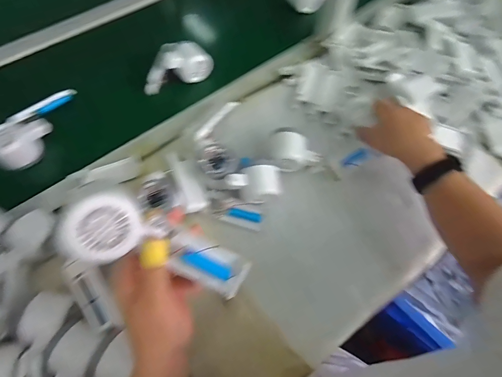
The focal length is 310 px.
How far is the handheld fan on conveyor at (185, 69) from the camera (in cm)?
58.8
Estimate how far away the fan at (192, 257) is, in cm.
28.0
